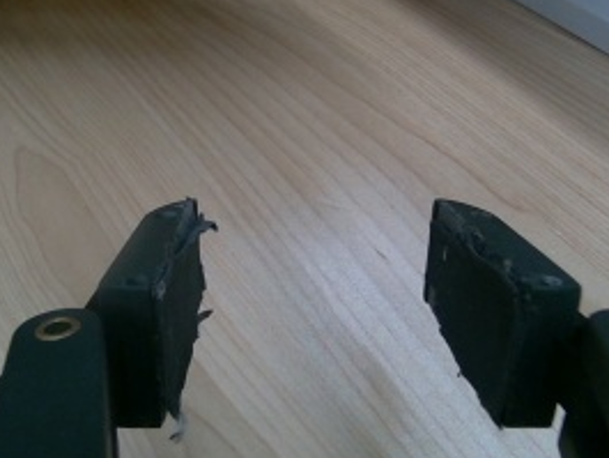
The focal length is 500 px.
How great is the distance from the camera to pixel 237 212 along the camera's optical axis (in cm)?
18.1

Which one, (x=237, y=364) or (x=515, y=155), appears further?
(x=515, y=155)

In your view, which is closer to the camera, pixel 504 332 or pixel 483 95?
pixel 504 332

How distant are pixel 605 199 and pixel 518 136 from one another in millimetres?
36

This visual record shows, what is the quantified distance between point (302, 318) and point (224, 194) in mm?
55

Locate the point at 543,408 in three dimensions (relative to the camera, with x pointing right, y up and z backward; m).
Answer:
(0.035, -0.027, -0.077)

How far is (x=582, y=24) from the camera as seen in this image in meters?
0.206

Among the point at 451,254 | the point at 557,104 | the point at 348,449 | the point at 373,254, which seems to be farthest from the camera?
the point at 557,104

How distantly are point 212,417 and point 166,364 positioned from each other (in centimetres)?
8.1

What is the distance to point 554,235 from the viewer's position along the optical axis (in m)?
0.171

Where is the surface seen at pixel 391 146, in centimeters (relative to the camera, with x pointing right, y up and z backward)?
(3.3, 3.1, -19.1)

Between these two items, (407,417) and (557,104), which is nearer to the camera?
(407,417)

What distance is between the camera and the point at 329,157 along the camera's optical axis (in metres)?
0.189

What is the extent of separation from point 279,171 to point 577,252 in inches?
4.13

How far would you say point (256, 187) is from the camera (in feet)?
0.607

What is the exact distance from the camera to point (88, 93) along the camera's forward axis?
21.0 centimetres

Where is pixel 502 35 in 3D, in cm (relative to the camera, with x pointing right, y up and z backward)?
(8.3, 8.2, -21.3)

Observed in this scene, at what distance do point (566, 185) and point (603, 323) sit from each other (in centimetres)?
12.6

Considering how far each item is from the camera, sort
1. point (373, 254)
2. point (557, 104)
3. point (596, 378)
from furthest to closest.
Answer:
point (557, 104) > point (373, 254) > point (596, 378)

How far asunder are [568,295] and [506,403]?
0.064ft

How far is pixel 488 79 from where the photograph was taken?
0.665ft

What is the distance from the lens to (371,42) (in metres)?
0.215

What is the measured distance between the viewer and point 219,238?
0.176 meters
